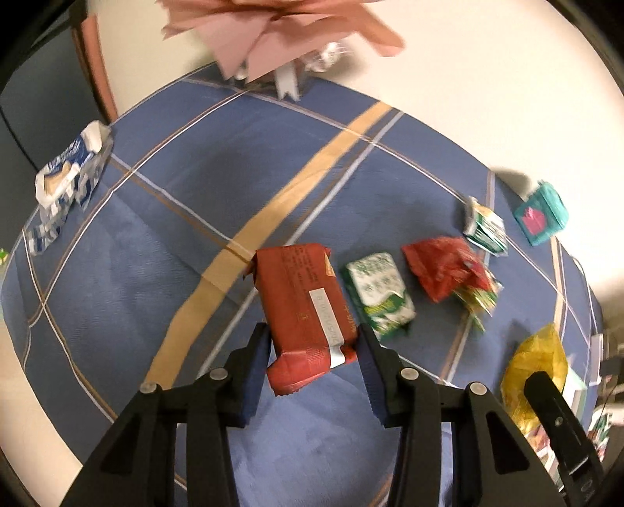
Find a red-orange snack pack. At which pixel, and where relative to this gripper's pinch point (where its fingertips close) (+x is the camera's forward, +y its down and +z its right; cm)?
[306,308], offset (-1.2, -1.5, -0.2)

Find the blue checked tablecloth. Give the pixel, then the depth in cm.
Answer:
(176, 218), 21.0 cm

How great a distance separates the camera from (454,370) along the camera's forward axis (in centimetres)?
18.8

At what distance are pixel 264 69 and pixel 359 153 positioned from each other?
16.1cm

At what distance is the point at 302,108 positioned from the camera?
0.301m

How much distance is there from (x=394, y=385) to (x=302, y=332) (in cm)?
5.3

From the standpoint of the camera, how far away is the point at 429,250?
0.206 metres

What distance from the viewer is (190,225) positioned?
0.686ft

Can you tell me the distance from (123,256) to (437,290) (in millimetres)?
303

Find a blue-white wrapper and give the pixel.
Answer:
(66, 179)

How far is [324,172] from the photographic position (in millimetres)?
252

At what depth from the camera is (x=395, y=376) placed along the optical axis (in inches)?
3.03

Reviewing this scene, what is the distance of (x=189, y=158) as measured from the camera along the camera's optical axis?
0.795 feet

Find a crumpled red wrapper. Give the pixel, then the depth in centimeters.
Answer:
(441, 265), 19.2 centimeters

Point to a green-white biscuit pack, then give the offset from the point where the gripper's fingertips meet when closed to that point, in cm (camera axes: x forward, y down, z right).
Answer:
(380, 293), offset (5.2, -1.5, 5.5)

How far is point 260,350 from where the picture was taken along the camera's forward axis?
9.7cm

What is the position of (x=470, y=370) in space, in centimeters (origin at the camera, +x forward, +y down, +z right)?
(18.9, 10.5, 16.4)

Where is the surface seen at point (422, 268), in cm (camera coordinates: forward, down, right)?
(20.8, 0.1, 10.5)

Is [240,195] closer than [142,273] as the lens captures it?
No

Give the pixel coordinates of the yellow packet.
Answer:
[538, 363]

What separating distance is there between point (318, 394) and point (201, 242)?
16.6 cm

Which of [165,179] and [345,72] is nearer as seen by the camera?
[165,179]
